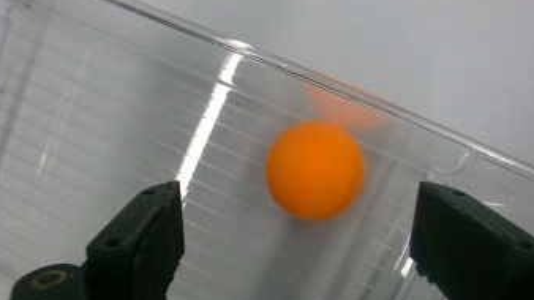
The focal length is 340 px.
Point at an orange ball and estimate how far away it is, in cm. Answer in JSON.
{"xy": [315, 171], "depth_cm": 12.1}
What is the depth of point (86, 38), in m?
0.179
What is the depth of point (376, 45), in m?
0.155
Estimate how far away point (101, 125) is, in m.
0.180
